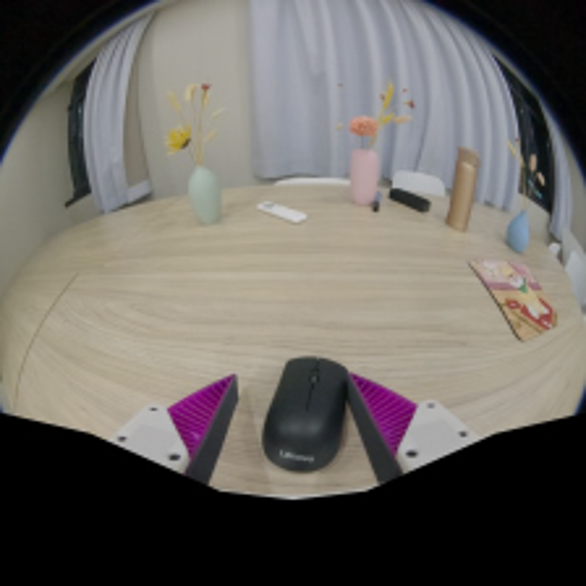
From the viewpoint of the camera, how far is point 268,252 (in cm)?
37.9

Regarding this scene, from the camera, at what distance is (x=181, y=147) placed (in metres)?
0.36

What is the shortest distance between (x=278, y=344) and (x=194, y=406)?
13.8 cm

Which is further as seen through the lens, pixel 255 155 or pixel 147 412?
pixel 255 155

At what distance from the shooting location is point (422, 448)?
6.1cm

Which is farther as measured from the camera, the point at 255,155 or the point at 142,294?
the point at 255,155

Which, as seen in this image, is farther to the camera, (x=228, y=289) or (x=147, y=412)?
(x=228, y=289)

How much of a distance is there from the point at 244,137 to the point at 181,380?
114.1 cm

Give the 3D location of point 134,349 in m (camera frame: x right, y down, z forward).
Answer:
(-0.198, 0.071, 0.228)

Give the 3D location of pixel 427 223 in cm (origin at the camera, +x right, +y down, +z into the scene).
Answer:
(32.7, -16.7, 47.1)

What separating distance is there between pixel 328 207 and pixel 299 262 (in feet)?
0.83

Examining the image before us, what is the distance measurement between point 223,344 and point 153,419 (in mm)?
161

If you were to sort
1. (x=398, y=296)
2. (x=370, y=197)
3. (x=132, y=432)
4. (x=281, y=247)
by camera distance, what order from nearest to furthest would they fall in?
1. (x=132, y=432)
2. (x=398, y=296)
3. (x=281, y=247)
4. (x=370, y=197)

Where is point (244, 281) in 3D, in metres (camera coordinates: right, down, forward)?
(-0.069, -0.016, 0.322)

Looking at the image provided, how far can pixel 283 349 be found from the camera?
232mm

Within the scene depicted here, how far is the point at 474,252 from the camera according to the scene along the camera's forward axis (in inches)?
14.75

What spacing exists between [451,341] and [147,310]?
40.4 centimetres

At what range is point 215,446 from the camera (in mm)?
88

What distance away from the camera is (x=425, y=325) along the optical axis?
0.24 meters

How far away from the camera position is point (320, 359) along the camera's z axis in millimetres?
203

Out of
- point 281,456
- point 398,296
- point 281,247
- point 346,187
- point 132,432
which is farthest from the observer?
point 346,187

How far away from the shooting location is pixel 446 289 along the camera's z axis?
11.44 inches

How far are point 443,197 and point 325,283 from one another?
2.406ft
